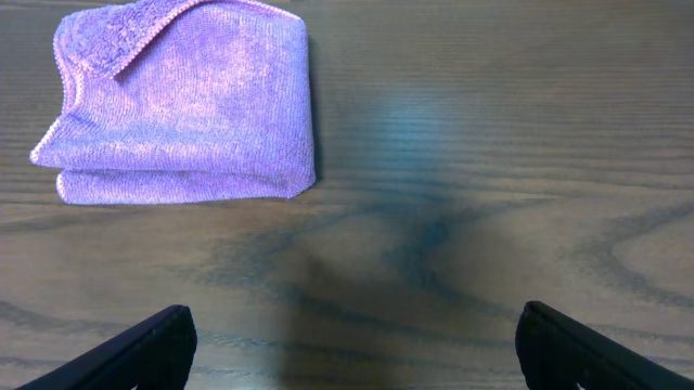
Q: Fingertips to the purple cloth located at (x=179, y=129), what's the distance? No need to be exact.
A: 0.16 metres
